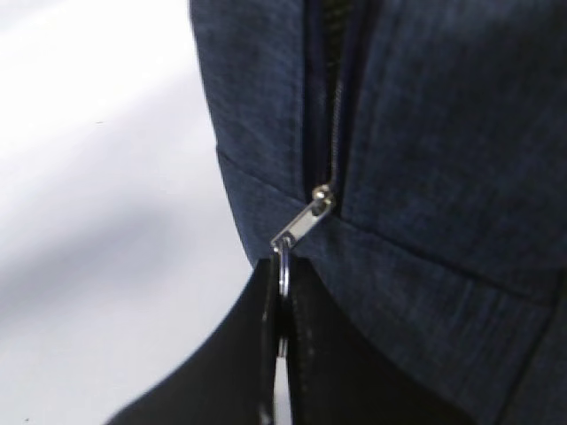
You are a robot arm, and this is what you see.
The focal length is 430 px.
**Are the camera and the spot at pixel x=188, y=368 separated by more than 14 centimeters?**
nope

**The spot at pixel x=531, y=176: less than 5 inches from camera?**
yep

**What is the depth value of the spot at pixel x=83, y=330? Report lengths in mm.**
202

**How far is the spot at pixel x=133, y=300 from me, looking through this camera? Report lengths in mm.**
211

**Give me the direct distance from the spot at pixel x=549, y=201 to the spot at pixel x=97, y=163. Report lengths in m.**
0.279

